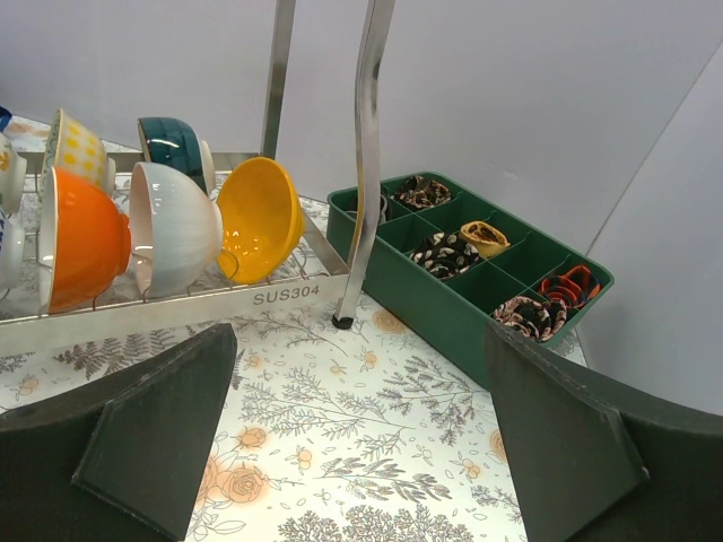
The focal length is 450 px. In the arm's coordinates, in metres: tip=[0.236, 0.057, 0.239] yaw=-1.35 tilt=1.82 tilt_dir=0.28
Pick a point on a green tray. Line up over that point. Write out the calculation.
Green tray: at (450, 311)
Spot straight below the gripper: below the picture
Gap right in the picture ≈ 0.127 m
Gap up in the picture ≈ 0.236 m
Picture right, in the arm's axes = (cos(yaw), sin(yaw)) = (cos(-1.35), sin(-1.35)) = (0.219, -0.976)
Picture up, in the arm's axes = (-sin(yaw), cos(yaw)) = (0.976, 0.219)
Move = gap right * picture right + gap up * picture up = 0.127 * (0.219, -0.976) + 0.236 * (0.976, 0.219) = (0.258, -0.072) m
Goal = tip + move = (0.236, 0.057) + (0.258, -0.072) = (0.494, -0.015) m
Distance to move = sqrt(0.258^2 + (-0.072)^2) = 0.268 m
Already lined up (within 0.02 m)? 0.268 >= 0.02, so no
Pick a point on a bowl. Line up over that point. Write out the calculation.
Bowl: at (176, 226)
Spot straight below the gripper: below the picture
Gap right in the picture ≈ -0.130 m
Gap up in the picture ≈ 0.199 m
Picture right, in the arm's axes = (cos(yaw), sin(yaw)) = (cos(-1.35), sin(-1.35)) = (0.219, -0.976)
Picture up, in the arm's axes = (-sin(yaw), cos(yaw)) = (0.976, 0.219)
Move = gap right * picture right + gap up * picture up = -0.130 * (0.219, -0.976) + 0.199 * (0.976, 0.219) = (0.166, 0.170) m
Goal = tip + move = (0.236, 0.057) + (0.166, 0.170) = (0.402, 0.227) m
Distance to move = sqrt(0.166^2 + 0.170^2) = 0.238 m
Already lined up (within 0.02 m)? 0.238 >= 0.02, so no
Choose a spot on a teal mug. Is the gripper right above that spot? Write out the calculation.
Teal mug: at (172, 143)
Spot straight below the gripper: below the picture
Gap right in the picture ≈ -0.176 m
Gap up in the picture ≈ 0.324 m
Picture right, in the arm's axes = (cos(yaw), sin(yaw)) = (cos(-1.35), sin(-1.35)) = (0.219, -0.976)
Picture up, in the arm's axes = (-sin(yaw), cos(yaw)) = (0.976, 0.219)
Move = gap right * picture right + gap up * picture up = -0.176 * (0.219, -0.976) + 0.324 * (0.976, 0.219) = (0.278, 0.243) m
Goal = tip + move = (0.236, 0.057) + (0.278, 0.243) = (0.514, 0.300) m
Distance to move = sqrt(0.278^2 + 0.243^2) = 0.369 m
Lined up (within 0.02 m)? 0.369 >= 0.02, so no
